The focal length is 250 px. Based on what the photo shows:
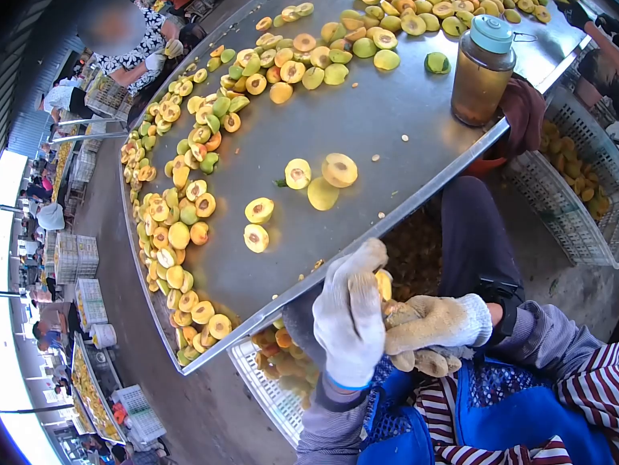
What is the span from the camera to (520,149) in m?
0.38

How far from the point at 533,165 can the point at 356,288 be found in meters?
0.72

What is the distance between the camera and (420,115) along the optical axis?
44.0cm

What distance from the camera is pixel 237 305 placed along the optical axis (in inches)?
23.07

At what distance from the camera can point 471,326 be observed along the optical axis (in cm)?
18.8

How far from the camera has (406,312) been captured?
0.21 m

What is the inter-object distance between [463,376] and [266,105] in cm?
72.1

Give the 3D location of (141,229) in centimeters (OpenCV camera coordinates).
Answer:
(-57.7, -0.8, 69.9)

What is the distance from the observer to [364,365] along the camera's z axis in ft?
0.69

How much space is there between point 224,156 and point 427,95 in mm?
559

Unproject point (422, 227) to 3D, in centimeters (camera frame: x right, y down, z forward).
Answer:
(37.0, -1.5, 74.8)

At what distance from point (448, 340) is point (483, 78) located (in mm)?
357

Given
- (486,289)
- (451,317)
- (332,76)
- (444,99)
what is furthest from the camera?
(332,76)

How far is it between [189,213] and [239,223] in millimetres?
157

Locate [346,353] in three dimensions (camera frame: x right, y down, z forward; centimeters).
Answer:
(3.2, 11.0, 20.4)

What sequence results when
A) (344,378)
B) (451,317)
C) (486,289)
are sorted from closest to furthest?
(451,317) < (344,378) < (486,289)

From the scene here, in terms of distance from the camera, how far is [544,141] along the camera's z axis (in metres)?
0.52

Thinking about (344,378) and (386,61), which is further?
(386,61)

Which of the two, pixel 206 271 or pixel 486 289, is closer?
pixel 486 289

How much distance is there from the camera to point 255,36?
696 mm

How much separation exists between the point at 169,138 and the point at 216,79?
29.0 cm

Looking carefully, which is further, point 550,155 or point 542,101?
point 550,155

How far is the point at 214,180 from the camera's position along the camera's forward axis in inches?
26.39
